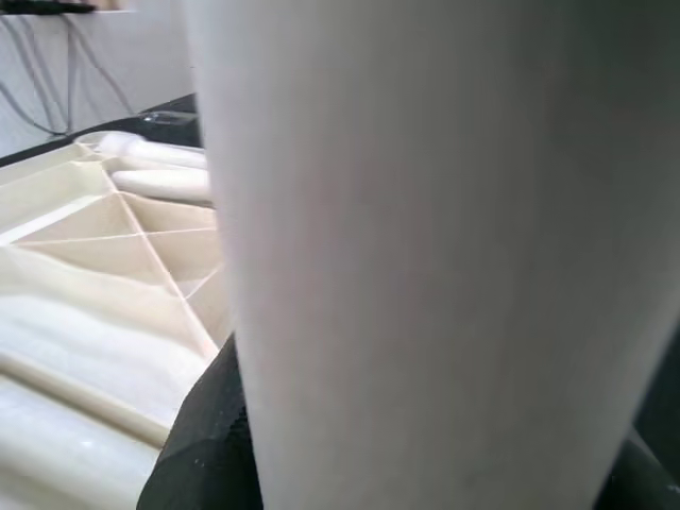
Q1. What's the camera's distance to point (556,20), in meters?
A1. approx. 0.041 m

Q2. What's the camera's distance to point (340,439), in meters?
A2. approx. 0.060 m

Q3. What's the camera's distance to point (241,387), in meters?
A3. approx. 0.066 m

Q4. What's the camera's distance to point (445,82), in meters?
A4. approx. 0.044 m

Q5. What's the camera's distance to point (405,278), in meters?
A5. approx. 0.049 m

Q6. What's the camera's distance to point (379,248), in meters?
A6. approx. 0.049 m

